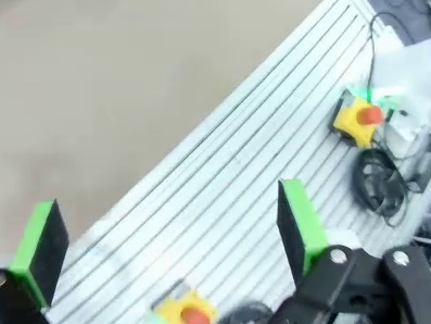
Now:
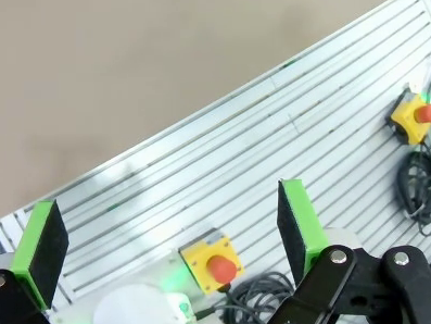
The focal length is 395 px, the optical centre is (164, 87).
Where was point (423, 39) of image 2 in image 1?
[354, 34]
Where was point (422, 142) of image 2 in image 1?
[372, 140]
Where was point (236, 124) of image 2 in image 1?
[177, 176]
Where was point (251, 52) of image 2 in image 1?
[172, 116]
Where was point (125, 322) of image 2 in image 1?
out of view
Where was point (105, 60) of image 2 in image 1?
[28, 163]
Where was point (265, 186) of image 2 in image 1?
[221, 226]
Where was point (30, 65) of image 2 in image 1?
out of view
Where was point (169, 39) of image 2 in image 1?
[86, 126]
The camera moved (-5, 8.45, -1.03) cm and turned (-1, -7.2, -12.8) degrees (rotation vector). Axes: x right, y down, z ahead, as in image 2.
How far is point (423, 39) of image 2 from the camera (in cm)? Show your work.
In image 1: (354, 34)
Lens distortion: too large to triangulate
Depth: about 77.5 cm
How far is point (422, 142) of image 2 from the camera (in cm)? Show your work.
In image 1: (372, 140)
Lens distortion: too large to triangulate
Depth: about 71.2 cm
